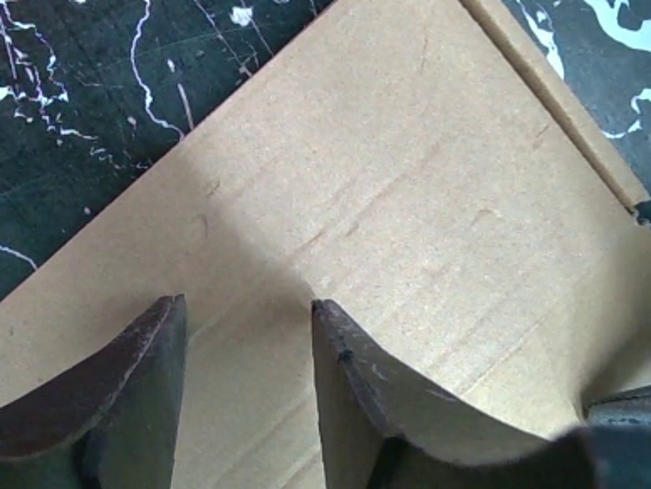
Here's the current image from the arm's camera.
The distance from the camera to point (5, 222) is one hundred eighty-three millimetres.
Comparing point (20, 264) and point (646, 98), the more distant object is point (646, 98).
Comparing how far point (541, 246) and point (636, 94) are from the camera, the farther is point (636, 94).
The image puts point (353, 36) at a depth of one hundred fifty-one millimetres.
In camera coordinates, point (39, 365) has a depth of one hundred forty-one millimetres.
